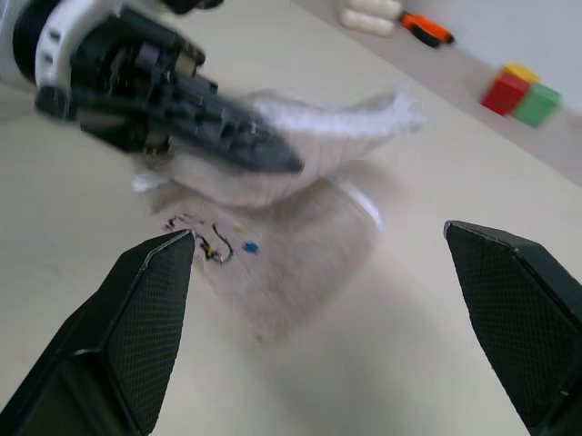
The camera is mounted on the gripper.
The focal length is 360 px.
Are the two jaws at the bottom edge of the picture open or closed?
They are open, with a wide gap between them.
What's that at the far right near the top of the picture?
A few colourful toy blocks
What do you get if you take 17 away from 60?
Taking 17 away from 60 leaves 43.
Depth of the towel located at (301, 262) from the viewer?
Around 24.5 centimetres
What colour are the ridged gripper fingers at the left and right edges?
The ridged gripper fingers are black.
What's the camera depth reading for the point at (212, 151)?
Around 15.8 centimetres
